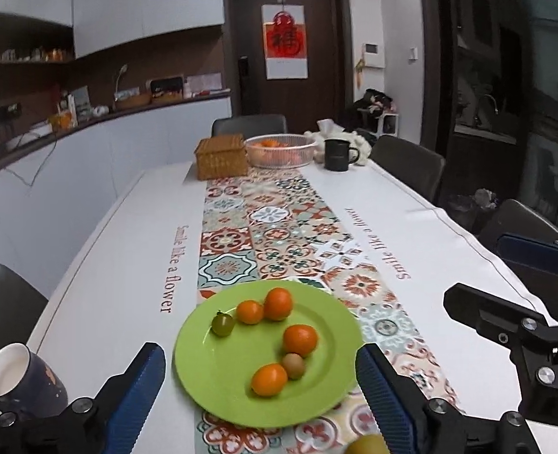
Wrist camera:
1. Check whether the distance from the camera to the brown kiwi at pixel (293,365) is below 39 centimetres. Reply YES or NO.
YES.
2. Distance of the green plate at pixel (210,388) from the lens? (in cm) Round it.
It's roughly 26 centimetres from the lens.
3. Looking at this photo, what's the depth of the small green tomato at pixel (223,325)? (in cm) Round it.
Approximately 33 centimetres.
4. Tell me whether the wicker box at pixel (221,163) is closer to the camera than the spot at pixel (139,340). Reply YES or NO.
NO.
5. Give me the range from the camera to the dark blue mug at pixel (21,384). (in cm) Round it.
The camera is 17 centimetres from the dark blue mug at pixel (21,384).
